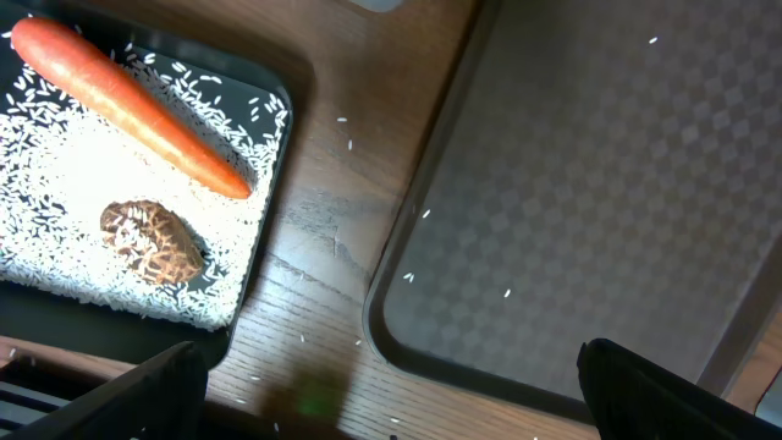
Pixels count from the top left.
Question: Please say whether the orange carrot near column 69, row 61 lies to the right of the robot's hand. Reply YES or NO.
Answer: NO

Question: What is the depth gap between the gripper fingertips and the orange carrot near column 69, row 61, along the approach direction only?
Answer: approx. 6.0 inches

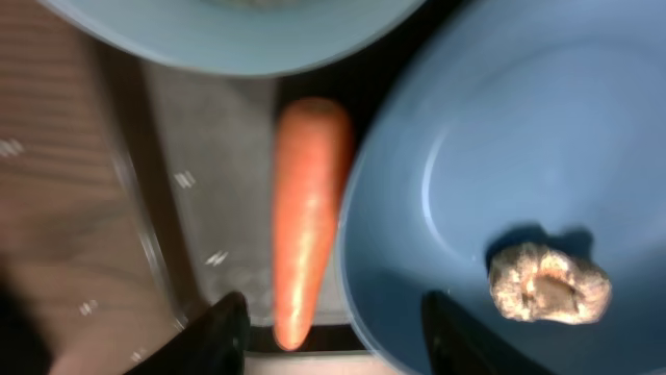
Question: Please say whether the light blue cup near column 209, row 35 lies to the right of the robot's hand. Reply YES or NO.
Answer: NO

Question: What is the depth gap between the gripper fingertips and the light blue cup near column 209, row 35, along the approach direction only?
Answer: approx. 1.0 inches

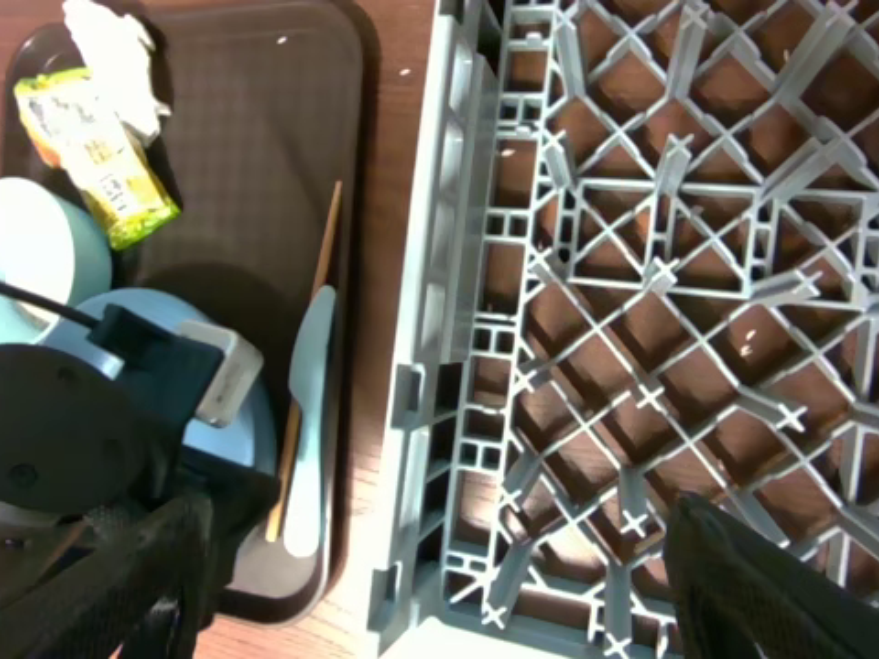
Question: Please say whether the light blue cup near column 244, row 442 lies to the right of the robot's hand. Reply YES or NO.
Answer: NO

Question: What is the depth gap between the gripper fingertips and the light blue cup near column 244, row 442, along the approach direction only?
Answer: approx. 9.1 inches

